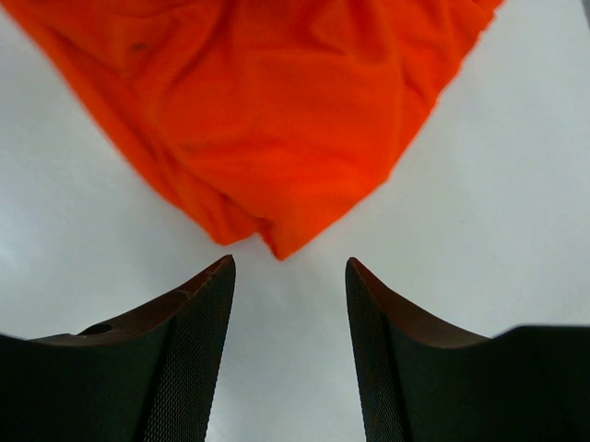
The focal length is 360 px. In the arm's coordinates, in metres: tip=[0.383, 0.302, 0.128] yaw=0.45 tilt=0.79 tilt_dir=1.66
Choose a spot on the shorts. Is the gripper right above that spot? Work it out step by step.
Shorts: at (268, 111)
Where the gripper would land: (246, 227)
Error right in the picture ≈ 0.012 m
Error up in the picture ≈ 0.073 m
Picture right, in the arm's axes = (cos(yaw), sin(yaw)) = (cos(0.45), sin(0.45)) = (0.900, 0.435)
Picture up, in the arm's axes = (-sin(yaw), cos(yaw)) = (-0.435, 0.900)
Move = error right × picture right + error up × picture up = 0.012 × (0.900, 0.435) + 0.073 × (-0.435, 0.900) = (-0.021, 0.071) m
Goal = tip + move = (0.383, 0.302) + (-0.021, 0.071) = (0.362, 0.373) m
Distance to move = √((-0.021)² + 0.071²) = 0.074 m
Lined up (within 0.02 m)? 0.074 ≥ 0.02, so no
